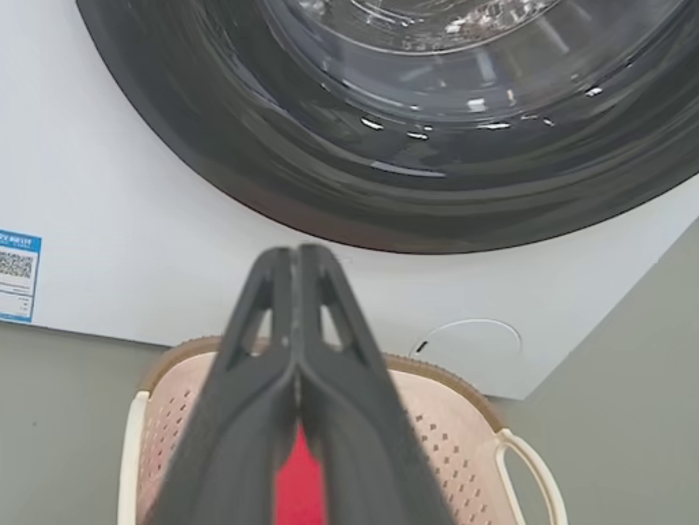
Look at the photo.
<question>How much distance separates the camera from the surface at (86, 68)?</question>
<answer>About 0.375 metres from the camera.</answer>
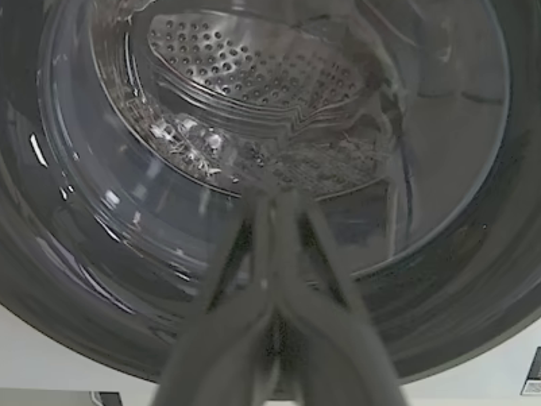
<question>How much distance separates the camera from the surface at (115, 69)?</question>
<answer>About 0.410 metres from the camera.</answer>
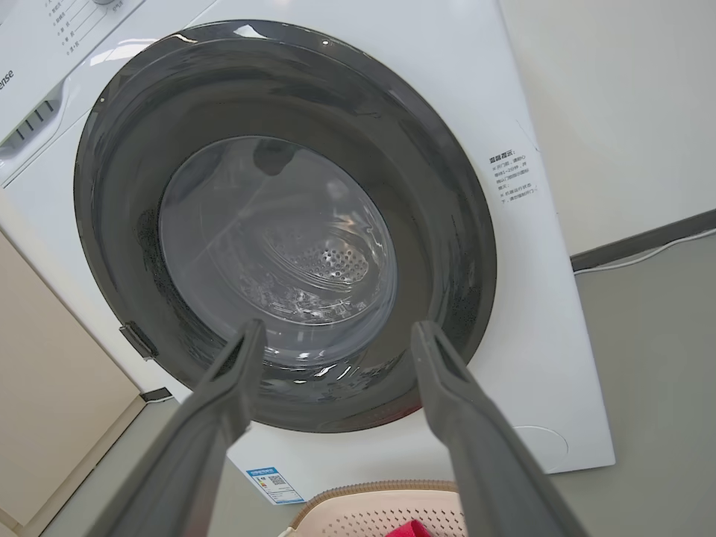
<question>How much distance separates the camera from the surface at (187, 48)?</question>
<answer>About 0.284 metres from the camera.</answer>
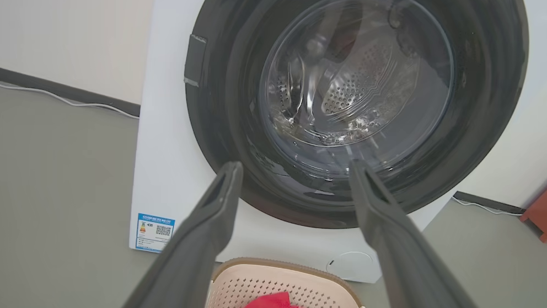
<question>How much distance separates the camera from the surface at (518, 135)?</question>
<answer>About 0.889 metres from the camera.</answer>
